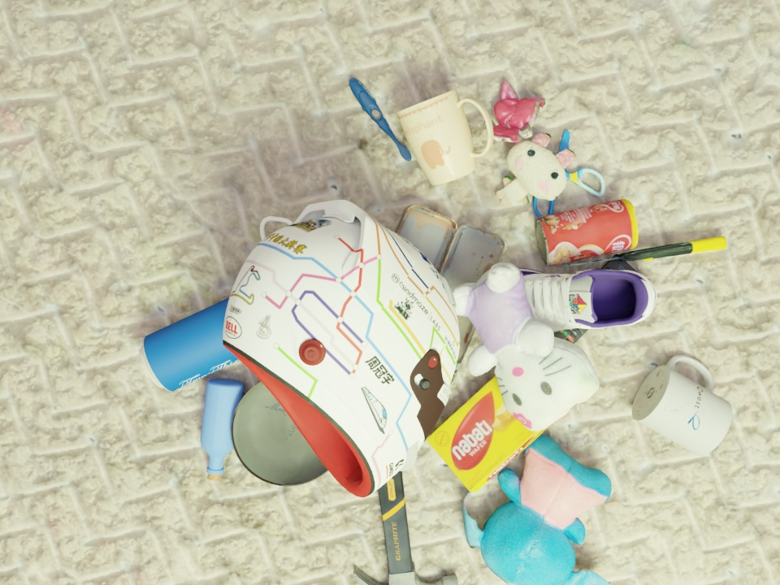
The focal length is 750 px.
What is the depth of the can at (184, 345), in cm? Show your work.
Edges: (143, 354), (225, 316)
Actual span ≈ 11.4 cm
Apparent span = √((225 - 143)² + (354 - 316)²) = 90 px
Distance = focal length · actual span / apparent span = 750 · 11.4 / 90 = 95.0 cm
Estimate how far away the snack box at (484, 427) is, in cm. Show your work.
Edges: (428, 443), (497, 382)
Actual span ≈ 12.2 cm
Apparent span = √((497 - 428)² + (443 - 382)²) = 92 px
Distance = focal length · actual span / apparent span = 750 · 12.2 / 92 = 99.5 cm
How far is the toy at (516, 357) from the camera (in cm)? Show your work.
Edges: (461, 285), (562, 417)
Actual span ≈ 20.2 cm
Apparent span = √((562 - 461)² + (417 - 285)²) = 166 px
Distance = focal length · actual span / apparent span = 750 · 20.2 / 166 = 91.3 cm
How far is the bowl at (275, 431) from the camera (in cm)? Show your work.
Edges: (245, 392), (309, 481)
Actual span ≈ 14.4 cm
Apparent span = √((309 - 245)² + (481 - 392)²) = 110 px
Distance = focal length · actual span / apparent span = 750 · 14.4 / 110 = 98.2 cm
